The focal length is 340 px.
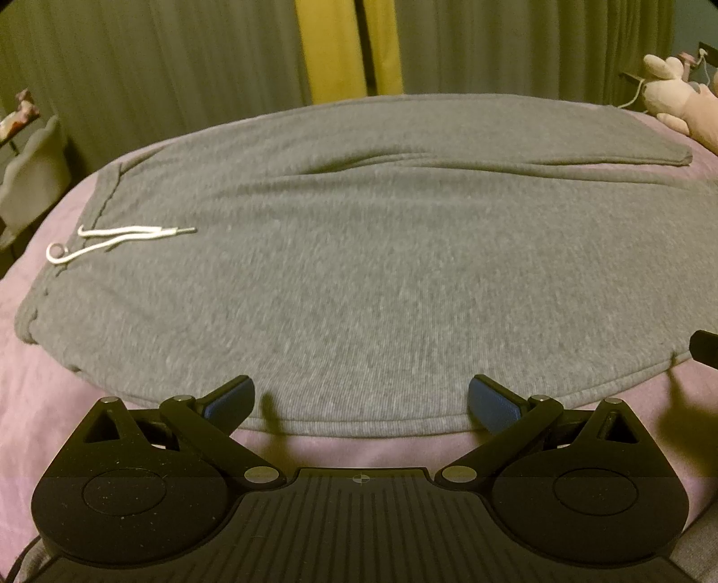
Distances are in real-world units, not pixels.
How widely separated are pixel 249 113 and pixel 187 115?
0.271 m

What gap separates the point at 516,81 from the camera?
1.072m

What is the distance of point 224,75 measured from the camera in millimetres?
998

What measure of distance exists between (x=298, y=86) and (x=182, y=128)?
0.520 meters

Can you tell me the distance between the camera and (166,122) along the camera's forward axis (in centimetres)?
110.0

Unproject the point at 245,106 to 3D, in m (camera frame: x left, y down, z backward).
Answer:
(0.455, -0.749, -1.107)

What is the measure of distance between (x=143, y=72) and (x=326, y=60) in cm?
75.8

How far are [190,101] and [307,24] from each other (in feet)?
1.801

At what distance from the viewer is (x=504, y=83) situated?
108.7cm

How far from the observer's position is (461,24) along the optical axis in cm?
91.3

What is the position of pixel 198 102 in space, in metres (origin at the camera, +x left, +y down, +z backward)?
(0.652, -0.779, -1.063)

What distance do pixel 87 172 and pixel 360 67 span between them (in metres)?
1.414

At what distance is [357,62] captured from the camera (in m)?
1.016

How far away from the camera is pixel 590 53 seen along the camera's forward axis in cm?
91.3

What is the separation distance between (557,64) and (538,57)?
0.328 ft

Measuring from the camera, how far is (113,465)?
0.052m

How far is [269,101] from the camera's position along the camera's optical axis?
3.625ft

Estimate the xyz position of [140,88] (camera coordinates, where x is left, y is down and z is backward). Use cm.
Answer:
(91.3, -86.5, -95.9)
